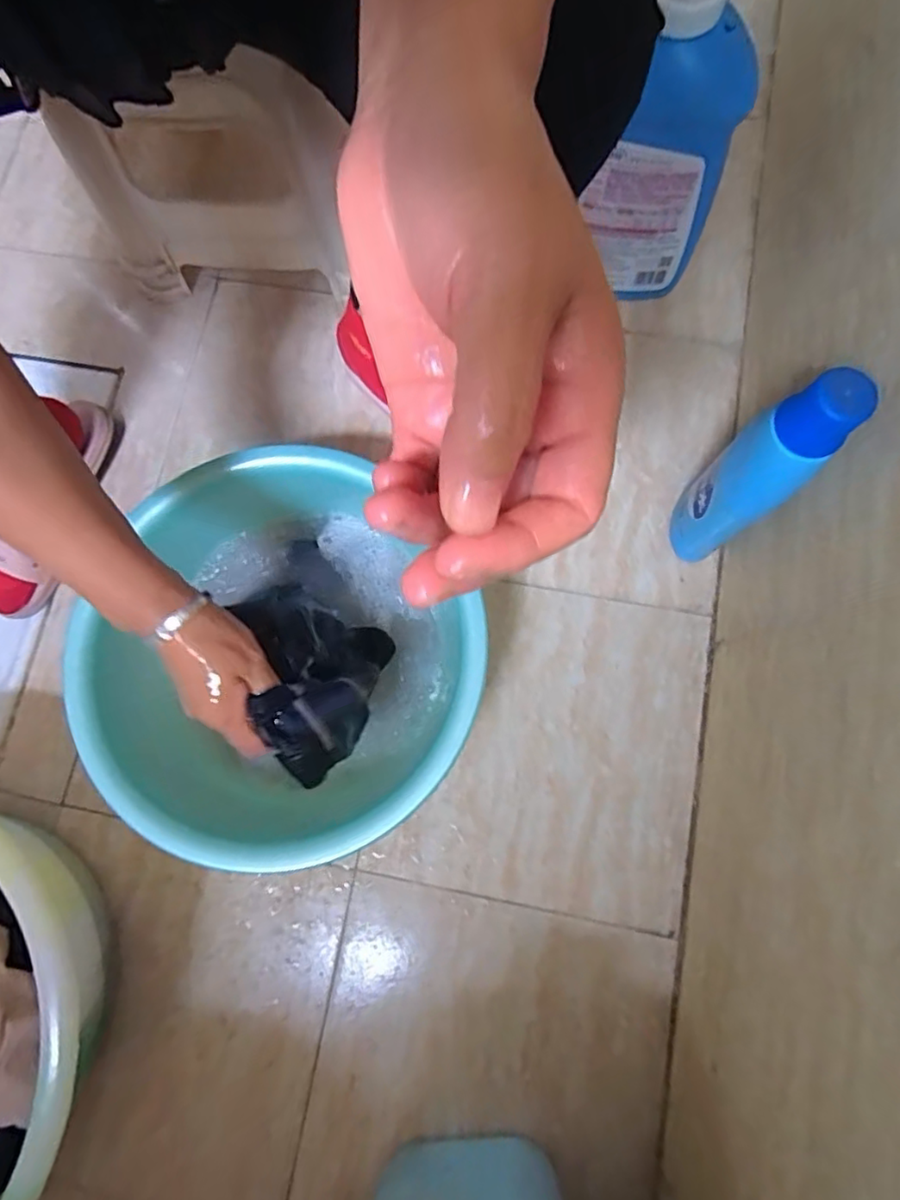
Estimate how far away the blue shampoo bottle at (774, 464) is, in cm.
49.0
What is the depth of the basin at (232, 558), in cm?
54.2
